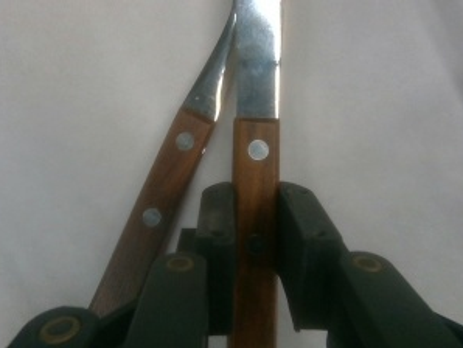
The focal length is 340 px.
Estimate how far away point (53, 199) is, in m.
0.119
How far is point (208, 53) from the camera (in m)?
0.120
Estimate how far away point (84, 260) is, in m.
0.120
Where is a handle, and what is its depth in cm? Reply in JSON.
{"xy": [151, 221], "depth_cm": 11.0}
